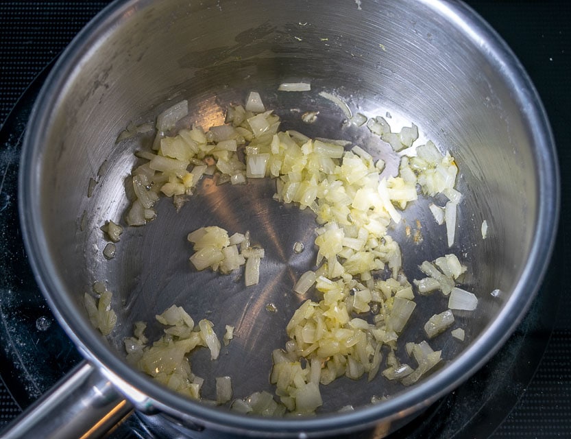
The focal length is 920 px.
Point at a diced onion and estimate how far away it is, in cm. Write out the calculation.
Position in the image: (450, 221)
Opposite edges: (450, 201), (450, 246)
Size in pixels = 246 - 201 = 45 px
True size ≈ 1.7 cm
Distance = focal length × true size / size in pixels = 920 × 1.7 / 45 = 34.8 cm
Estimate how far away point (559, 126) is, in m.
0.351
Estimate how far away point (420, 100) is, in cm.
35.2
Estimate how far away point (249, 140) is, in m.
0.363
